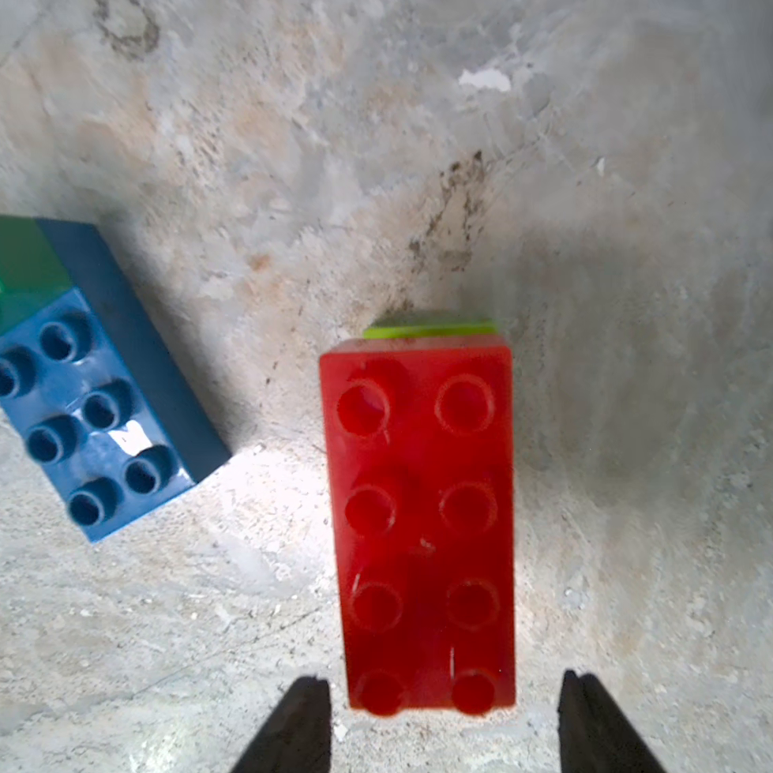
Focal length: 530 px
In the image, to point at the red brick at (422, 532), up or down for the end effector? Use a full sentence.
In this camera frame, the fingers aim at the red brick at (422, 532) once they move up.

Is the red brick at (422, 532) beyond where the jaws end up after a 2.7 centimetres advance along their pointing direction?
no

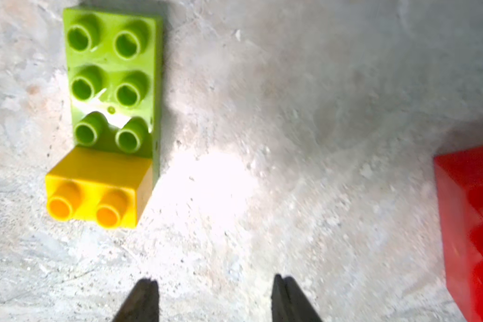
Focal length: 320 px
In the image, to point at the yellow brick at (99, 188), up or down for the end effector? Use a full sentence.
In this camera frame, the fingers aim at the yellow brick at (99, 188) once they move up.

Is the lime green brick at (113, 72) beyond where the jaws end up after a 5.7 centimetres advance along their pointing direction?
no

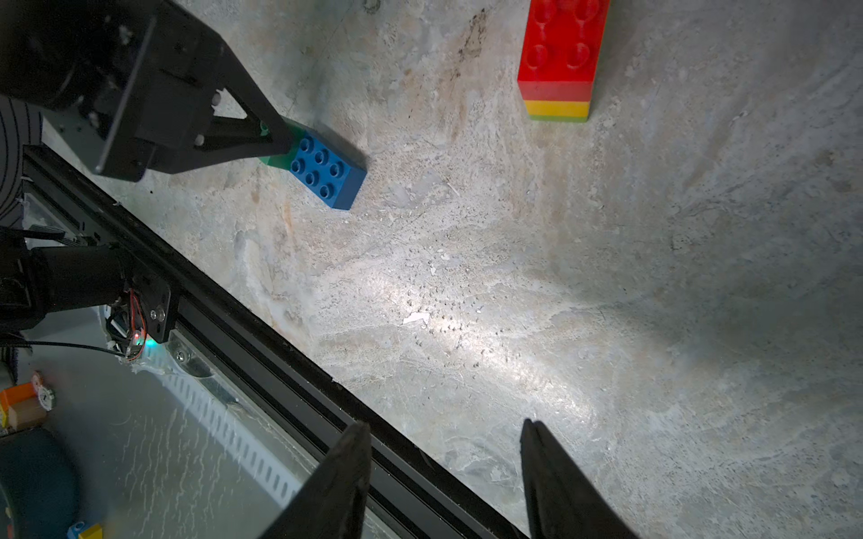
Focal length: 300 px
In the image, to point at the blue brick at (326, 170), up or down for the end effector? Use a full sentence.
In this camera frame, the fingers aim at the blue brick at (326, 170) once they move up.

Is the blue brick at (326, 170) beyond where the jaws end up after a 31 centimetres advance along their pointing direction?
no

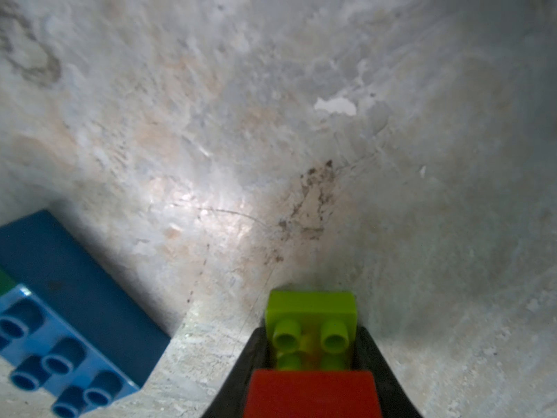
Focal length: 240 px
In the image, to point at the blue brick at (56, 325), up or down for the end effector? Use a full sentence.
In this camera frame, the fingers aim at the blue brick at (56, 325) once they move up.

